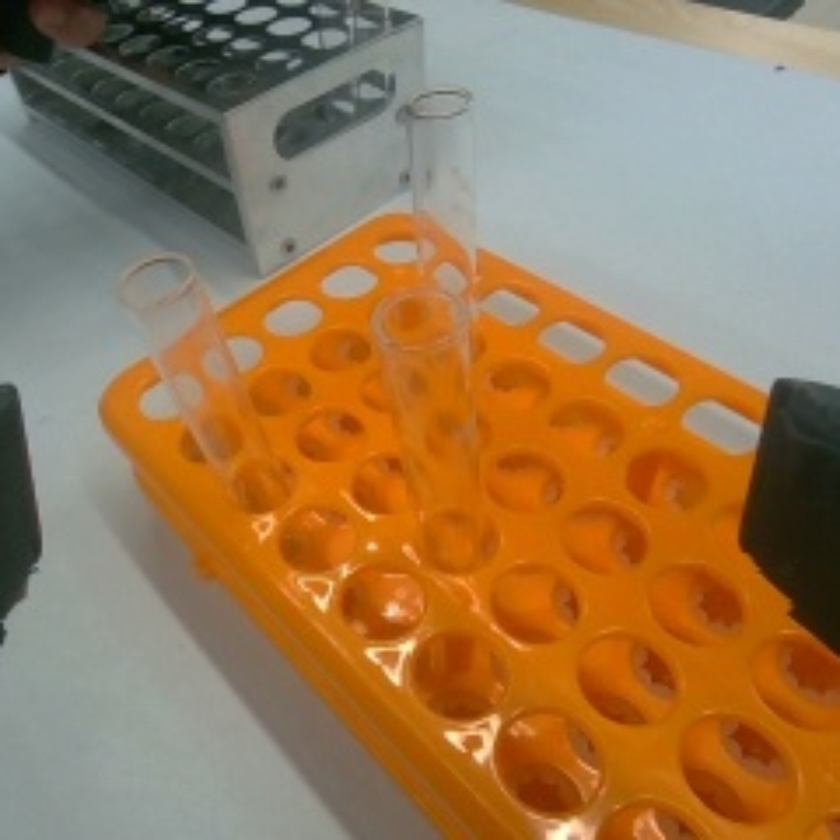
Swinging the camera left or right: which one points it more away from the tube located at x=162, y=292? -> right
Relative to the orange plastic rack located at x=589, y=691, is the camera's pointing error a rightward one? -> no
